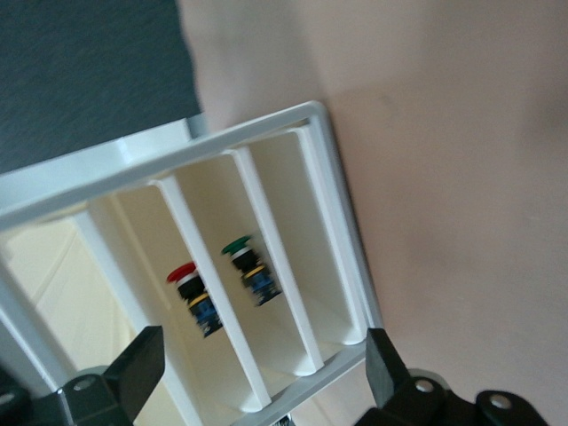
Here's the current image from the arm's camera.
How far away along the pointing direction is the green-capped button at <248, 272> from the gripper fingertips? Reply in plain English.
Answer:
The green-capped button at <248, 272> is 0.225 m ahead.
Exercise: find the lateral displacement from the fingertips to the red-capped button at <190, 297>. Reply in plain English.
Answer:
About 0.091 m to the left, I think.
How far do the fingertips need to slide left or right to match up with the green-capped button at <248, 272>? Reply in plain English.
Answer:
Estimate: 0.033 m to the left.
Going 0.39 m along the direction the fingers point: short of the red-capped button at <190, 297> still?
Answer:
No
